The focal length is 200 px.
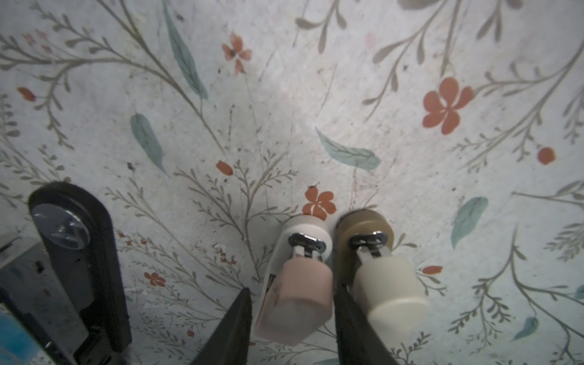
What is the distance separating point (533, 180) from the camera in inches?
3.54

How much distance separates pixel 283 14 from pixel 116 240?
14.6cm

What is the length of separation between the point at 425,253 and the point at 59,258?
0.19 m

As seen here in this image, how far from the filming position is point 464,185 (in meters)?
0.09

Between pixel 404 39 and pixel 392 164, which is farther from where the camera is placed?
pixel 392 164

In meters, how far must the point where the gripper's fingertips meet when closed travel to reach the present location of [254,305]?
0.06

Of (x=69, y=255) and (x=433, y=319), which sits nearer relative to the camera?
(x=69, y=255)

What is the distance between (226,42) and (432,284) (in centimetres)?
15.9

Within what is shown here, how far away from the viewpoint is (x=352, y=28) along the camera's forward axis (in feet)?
0.23

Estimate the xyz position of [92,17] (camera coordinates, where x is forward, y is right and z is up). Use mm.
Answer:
(73, -71, 55)

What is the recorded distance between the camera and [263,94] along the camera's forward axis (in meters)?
0.08

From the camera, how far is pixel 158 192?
4.18 inches

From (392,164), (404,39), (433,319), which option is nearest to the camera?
(404,39)

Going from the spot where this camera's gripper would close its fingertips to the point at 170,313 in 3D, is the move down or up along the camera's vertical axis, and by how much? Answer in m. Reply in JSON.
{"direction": "down", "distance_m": 0.043}

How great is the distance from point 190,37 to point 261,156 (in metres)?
0.05

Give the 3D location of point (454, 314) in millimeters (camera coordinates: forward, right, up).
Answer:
(135, 107, -81)

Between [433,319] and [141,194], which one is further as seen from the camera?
[433,319]

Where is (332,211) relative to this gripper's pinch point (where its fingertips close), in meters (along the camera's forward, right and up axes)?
(0.010, 0.021, 0.037)

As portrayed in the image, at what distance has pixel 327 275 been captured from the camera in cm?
8.5

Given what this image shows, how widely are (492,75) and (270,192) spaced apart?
9.6cm

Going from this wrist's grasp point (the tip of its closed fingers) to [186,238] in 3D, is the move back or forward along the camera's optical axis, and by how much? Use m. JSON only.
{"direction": "forward", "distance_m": 0.026}

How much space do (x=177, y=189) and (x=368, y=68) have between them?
10.1 cm

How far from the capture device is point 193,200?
10.7 centimetres

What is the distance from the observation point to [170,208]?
4.34 inches

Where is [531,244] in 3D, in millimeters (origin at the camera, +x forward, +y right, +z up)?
(106, 123, -30)

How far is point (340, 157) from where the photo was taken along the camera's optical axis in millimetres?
91

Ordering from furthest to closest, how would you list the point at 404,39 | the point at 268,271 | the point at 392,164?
the point at 268,271
the point at 392,164
the point at 404,39
